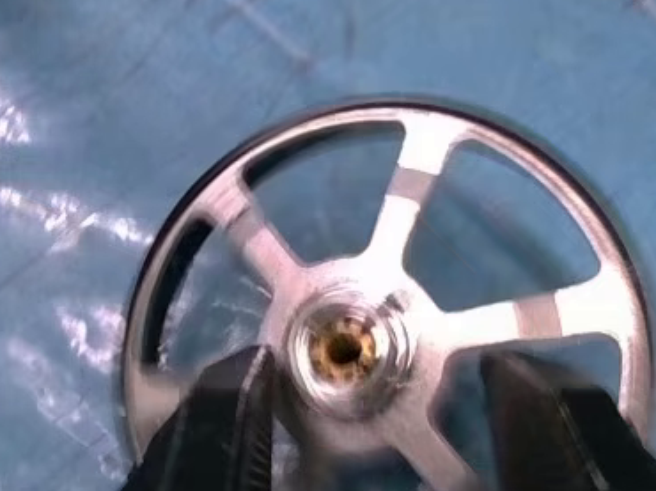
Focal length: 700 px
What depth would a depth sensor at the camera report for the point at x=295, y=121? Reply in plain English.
Looks like 11.4 cm.
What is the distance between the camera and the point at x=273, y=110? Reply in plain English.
It's roughly 15.7 cm from the lens.
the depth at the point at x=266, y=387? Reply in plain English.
The camera is 8.5 cm from the point at x=266, y=387.
